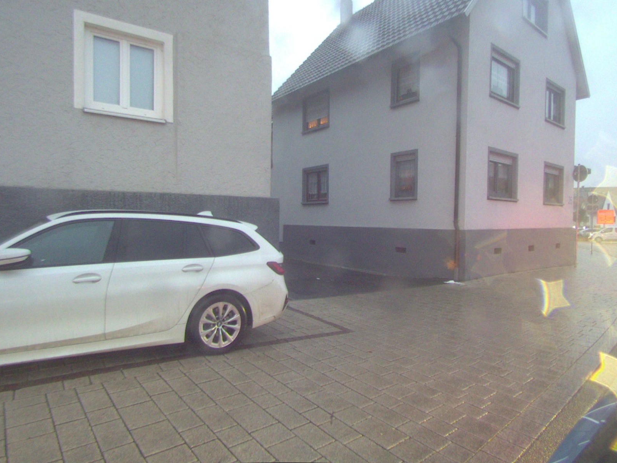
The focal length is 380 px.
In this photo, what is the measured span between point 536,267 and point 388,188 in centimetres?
554

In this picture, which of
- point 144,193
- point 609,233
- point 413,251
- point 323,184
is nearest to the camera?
point 144,193

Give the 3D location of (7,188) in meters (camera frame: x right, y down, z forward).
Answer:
(-3.79, -0.52, 4.61)

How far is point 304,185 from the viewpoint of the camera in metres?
15.6

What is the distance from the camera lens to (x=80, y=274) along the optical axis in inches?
129

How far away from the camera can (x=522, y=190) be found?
40.3 ft

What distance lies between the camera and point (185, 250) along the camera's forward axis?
12.5 feet

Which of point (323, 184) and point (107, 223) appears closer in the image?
point (107, 223)

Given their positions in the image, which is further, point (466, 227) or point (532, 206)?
point (532, 206)

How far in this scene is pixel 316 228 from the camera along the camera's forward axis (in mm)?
14866

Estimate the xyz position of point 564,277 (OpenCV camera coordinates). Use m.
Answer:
(7.19, 1.24, 11.22)

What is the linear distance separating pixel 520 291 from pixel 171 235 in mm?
7810

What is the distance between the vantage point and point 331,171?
1425 centimetres

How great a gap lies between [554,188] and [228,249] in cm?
1493

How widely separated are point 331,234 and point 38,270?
11.5 metres

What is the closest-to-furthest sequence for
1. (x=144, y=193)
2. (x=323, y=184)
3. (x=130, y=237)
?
(x=130, y=237)
(x=144, y=193)
(x=323, y=184)

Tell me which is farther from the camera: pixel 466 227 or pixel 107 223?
pixel 466 227

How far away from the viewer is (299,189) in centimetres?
1586

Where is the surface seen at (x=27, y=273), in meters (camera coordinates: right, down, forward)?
(-2.35, 0.34, 3.08)

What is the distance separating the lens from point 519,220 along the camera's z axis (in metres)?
12.2

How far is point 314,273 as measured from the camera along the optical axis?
11.0m

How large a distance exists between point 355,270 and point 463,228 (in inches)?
132

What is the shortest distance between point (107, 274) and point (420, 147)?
9735mm
